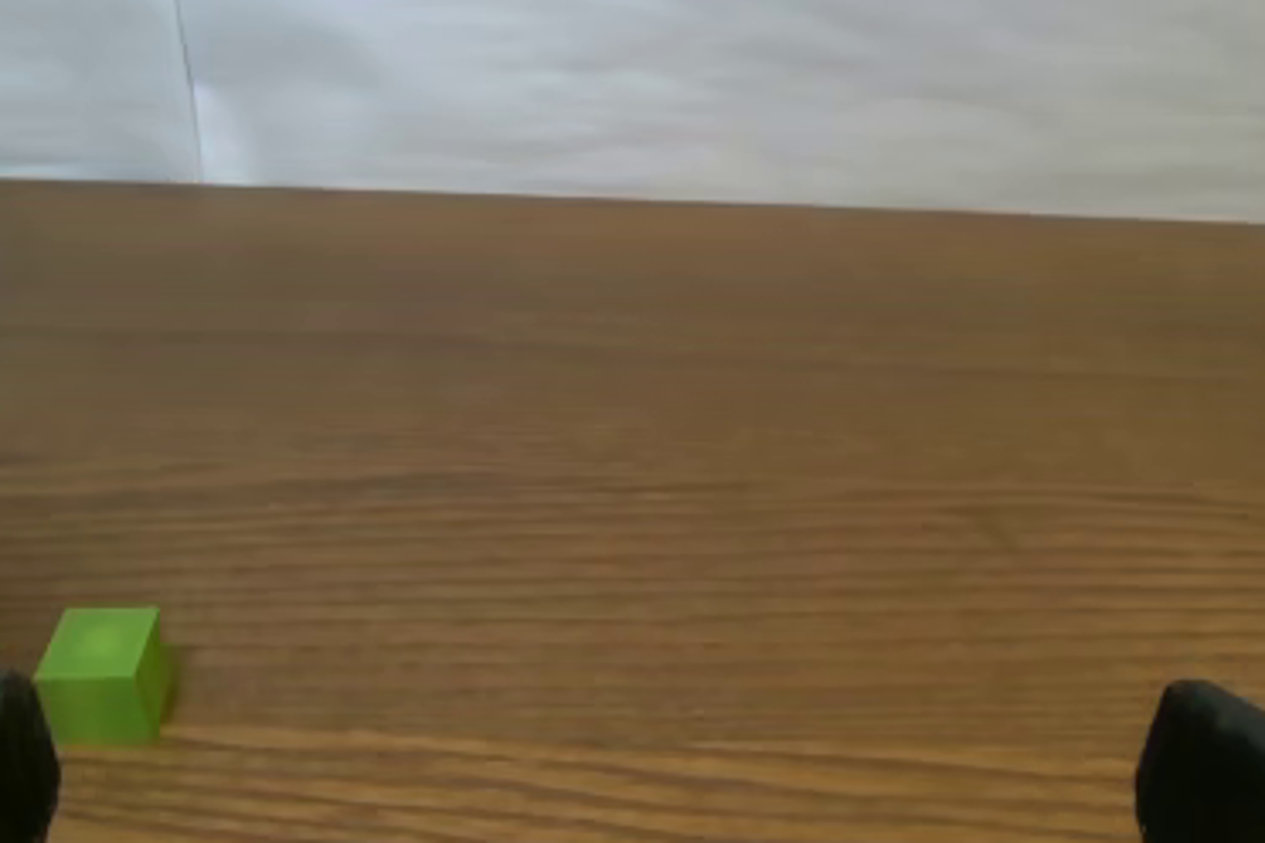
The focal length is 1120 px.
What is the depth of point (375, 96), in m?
0.61
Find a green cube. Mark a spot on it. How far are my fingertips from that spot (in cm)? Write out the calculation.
Where the fingertips would meet: at (593, 738), depth ≈ 9.9 cm
Green cube: at (107, 667), depth ≈ 29.9 cm
Forward = object depth - fingertip depth = 29.9 - 9.9 = 20.0 cm
Right of the fingertips ≈ -13.0 cm
Down from the fingertips ≈ 4.3 cm
Distance = sqrt(forward^2 + right^2 + down^2) = sqrt(20.0^2 + (-13.0)^2 + 4.3^2) = 24.2 cm
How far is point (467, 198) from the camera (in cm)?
63.2
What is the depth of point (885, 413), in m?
0.46
